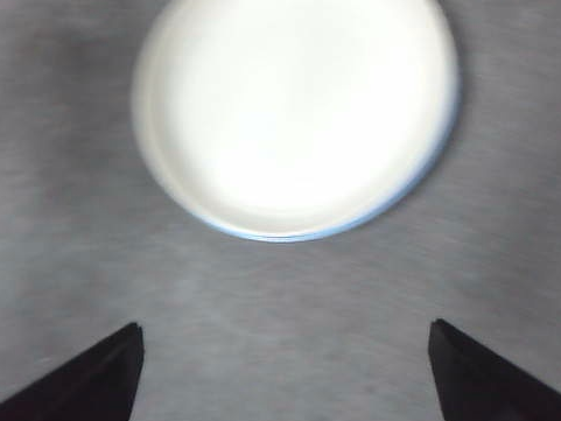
Of the surface at (497, 191) and the surface at (189, 99), the shallower in depth is the surface at (497, 191).
The range from the camera to the surface at (549, 196) is 31.2 cm.
In this image, the depth of the surface at (62, 175) is roughly 40.0 cm.
The surface at (549, 196) and the surface at (275, 92) are 18.7 cm apart.
Seen from the camera, the surface at (358, 114) lies at a depth of 35.2 cm.
Seen from the camera, the surface at (290, 342) lies at a depth of 32.7 cm.
From the lens, the surface at (275, 92) is about 36.7 cm away.
